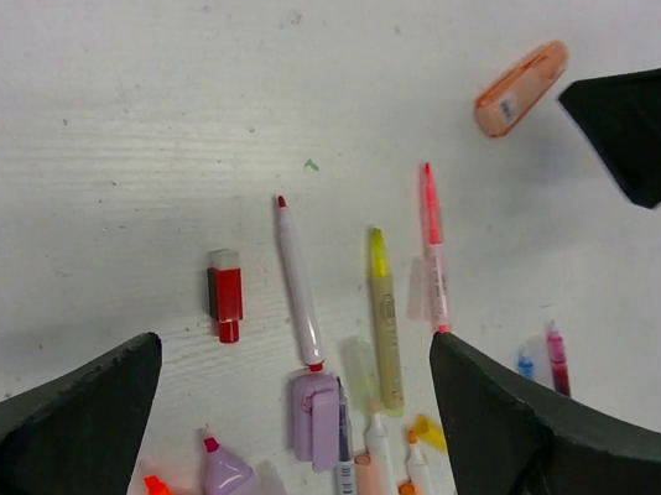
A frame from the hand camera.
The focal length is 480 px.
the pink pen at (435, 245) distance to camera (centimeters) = 27
